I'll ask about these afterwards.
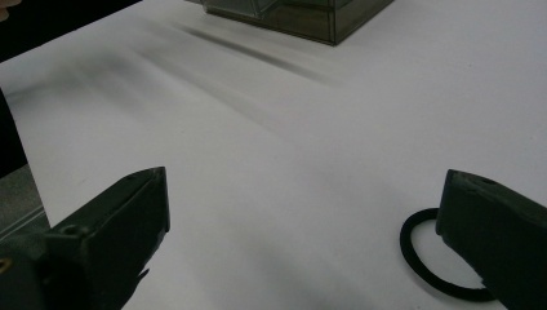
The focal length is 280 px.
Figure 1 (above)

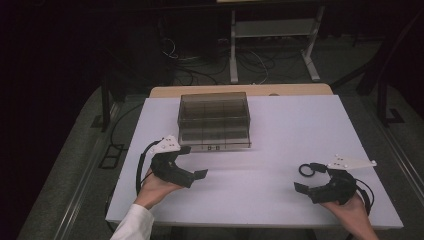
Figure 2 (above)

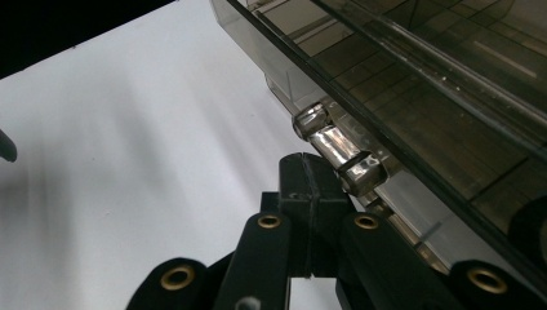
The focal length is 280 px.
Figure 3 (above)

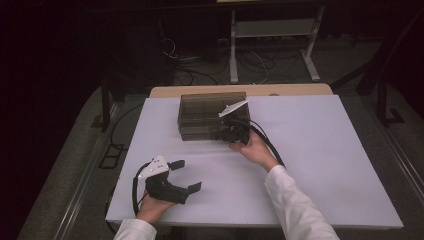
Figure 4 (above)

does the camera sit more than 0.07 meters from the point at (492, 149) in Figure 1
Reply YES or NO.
YES
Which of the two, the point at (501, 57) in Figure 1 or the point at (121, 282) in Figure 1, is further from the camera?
point at (501, 57) in Figure 1
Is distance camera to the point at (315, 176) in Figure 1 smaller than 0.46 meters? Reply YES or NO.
YES
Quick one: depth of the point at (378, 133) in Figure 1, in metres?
0.197
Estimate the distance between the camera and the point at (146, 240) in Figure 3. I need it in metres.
0.182
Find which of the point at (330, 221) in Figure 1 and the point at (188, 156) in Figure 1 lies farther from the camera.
point at (188, 156) in Figure 1
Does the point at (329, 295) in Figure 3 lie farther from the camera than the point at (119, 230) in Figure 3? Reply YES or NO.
NO
